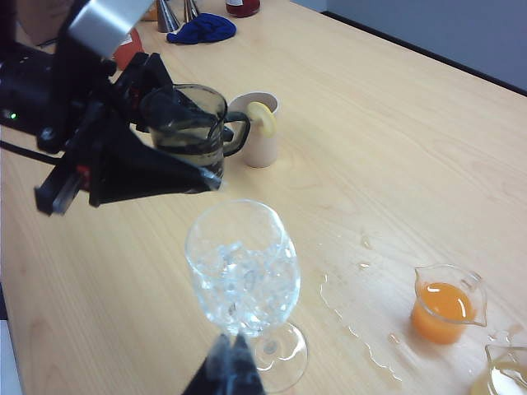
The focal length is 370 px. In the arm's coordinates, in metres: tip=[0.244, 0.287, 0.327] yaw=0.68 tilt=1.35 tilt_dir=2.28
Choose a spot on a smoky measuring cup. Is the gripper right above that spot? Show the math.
Smoky measuring cup: pixel (190, 123)
Where the gripper would land: below the image
Offset right in the image ≈ -0.051 m
Offset up in the image ≈ 0.167 m
Image right, in the arm's axes = (cos(yaw), sin(yaw)) = (cos(0.68), sin(0.68)) = (0.778, 0.629)
Image up, in the arm's axes = (-sin(yaw), cos(yaw)) = (-0.629, 0.778)
Move = offset right × image right + offset up × image up = -0.051 × (0.778, 0.629) + 0.167 × (-0.629, 0.778) = (-0.145, 0.098) m
Target = tip + move = (0.244, 0.287) + (-0.145, 0.098) = (0.099, 0.385) m
Distance to move = √((-0.145)² + 0.098²) = 0.175 m
Lined up (within 0.02 m)? 0.175 ≥ 0.02, so no
